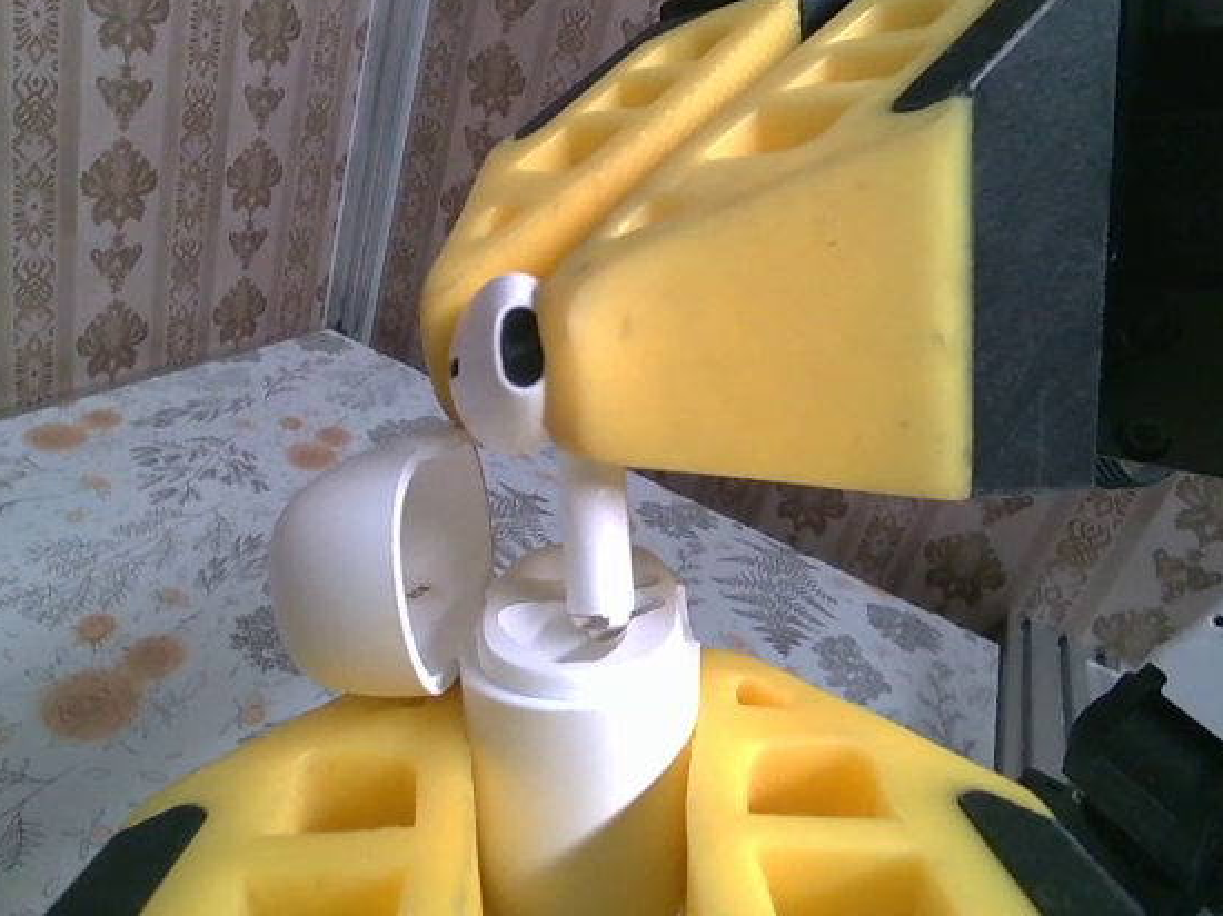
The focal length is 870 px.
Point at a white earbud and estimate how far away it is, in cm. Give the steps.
Pixel: (499, 361)
Edges: (496, 279), (496, 450)
Size in pixels = 450 − 279 = 171 px
Real size ≈ 1.5 cm
Distance = focal length × real size ÷ size in pixels = 870 × 1.5 ÷ 171 = 7.6 cm
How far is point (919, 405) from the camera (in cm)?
7.1
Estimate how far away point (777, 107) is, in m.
0.08
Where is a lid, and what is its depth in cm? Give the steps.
Pixel: (381, 550)
Edges: (381, 445), (381, 694)
Size in pixels = 694 − 445 = 249 px
Real size ≈ 2.1 cm
Distance = focal length × real size ÷ size in pixels = 870 × 2.1 ÷ 249 = 7.3 cm
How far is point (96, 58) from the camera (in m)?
0.63
